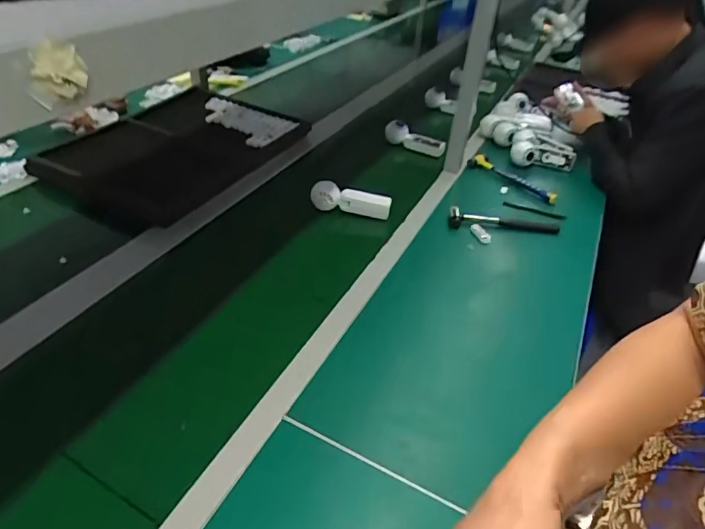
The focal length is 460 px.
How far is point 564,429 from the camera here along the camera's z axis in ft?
0.965

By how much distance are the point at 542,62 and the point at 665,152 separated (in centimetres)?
138.6

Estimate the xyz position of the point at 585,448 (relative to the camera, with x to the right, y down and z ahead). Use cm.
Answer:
(14.9, 11.7, 29.3)

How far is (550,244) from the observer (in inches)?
39.45

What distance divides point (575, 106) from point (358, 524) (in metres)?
1.311

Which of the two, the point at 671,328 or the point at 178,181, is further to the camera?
the point at 178,181

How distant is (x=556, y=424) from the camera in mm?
296

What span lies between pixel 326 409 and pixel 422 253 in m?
0.390

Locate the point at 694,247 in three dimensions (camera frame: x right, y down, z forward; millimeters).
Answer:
(970, -48, 1308)

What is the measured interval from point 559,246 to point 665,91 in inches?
18.10

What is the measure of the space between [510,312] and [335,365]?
0.409m

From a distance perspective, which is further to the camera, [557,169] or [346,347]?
[557,169]

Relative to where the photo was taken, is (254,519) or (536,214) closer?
(254,519)

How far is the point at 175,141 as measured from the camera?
1.259 metres

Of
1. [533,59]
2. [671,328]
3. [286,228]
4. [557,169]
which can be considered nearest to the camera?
[671,328]

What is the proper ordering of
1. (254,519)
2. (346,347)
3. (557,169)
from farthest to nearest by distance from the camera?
1. (557,169)
2. (346,347)
3. (254,519)

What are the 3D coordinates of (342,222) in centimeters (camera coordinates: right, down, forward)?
(-2.4, -9.5, 104.5)

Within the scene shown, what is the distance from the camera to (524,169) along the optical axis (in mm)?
1235

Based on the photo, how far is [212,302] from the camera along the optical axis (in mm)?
1091

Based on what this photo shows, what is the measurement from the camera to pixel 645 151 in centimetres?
106.5

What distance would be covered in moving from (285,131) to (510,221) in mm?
680

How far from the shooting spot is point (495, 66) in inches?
86.30

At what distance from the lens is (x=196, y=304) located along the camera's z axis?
1.092 meters
